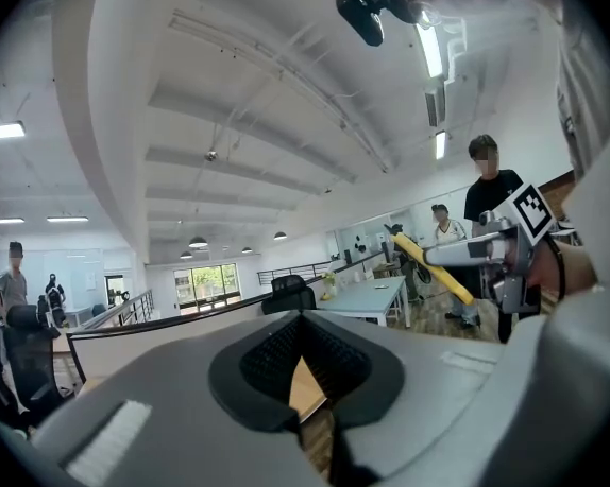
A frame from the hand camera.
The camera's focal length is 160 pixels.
Pixel (446,296) vs the knife @ (434,267): is the first one farther from the camera? Yes or no?
Yes
Give the depth of pixel (447,160) relative to the camera. No need to be exact.
3.4 m
distance camera pixel (235,104)
No need to be exact.
1.9 m
Does pixel (425,190) or pixel (165,324) sit farther from the camera?
Pixel (425,190)
Need depth of pixel (274,206) from the camera. No need to be exact.
6.0 m
If you stretched a string from the knife @ (434,267) straight to pixel (425,190), how long would it be? No need to be exact.
5.5 m
Say whether pixel (260,184) is located less than 2 m from the camera that shot this. Yes or no?
No
